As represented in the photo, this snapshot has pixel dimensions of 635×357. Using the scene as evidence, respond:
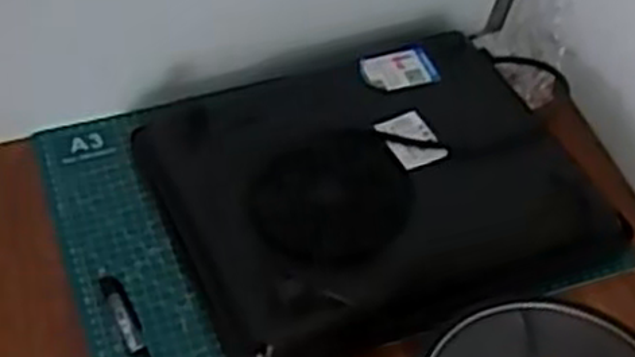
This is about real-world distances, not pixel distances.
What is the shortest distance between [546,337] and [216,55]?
39.4 centimetres

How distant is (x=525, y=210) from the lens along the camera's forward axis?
0.781 meters

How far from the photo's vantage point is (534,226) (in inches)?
31.17

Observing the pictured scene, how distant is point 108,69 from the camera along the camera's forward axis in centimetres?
82.2

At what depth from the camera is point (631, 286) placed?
80.7 cm

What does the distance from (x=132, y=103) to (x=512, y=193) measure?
0.349m

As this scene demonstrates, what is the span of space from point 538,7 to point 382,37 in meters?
0.150

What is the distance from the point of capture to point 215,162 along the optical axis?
2.708ft

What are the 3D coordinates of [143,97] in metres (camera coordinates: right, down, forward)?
(-0.158, -0.073, 0.887)

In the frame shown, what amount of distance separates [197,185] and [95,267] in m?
0.107

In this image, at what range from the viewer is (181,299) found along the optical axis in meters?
0.779

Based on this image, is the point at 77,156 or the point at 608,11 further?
the point at 608,11

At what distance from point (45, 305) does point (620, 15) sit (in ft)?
2.085

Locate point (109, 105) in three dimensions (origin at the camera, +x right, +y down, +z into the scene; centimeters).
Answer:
(-18.7, -6.6, 88.0)

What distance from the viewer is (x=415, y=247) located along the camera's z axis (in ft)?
2.470

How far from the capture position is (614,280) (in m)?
0.805

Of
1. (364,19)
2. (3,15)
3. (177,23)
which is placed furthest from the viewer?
(364,19)

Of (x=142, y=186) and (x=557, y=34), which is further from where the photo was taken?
(x=557, y=34)

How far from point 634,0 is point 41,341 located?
2.179 feet

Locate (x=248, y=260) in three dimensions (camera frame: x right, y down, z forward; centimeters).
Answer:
(-5.4, 6.4, 76.9)

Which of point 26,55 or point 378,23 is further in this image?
point 378,23

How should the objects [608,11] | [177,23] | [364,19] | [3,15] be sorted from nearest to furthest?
[3,15]
[177,23]
[364,19]
[608,11]

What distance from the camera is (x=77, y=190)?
2.772 ft
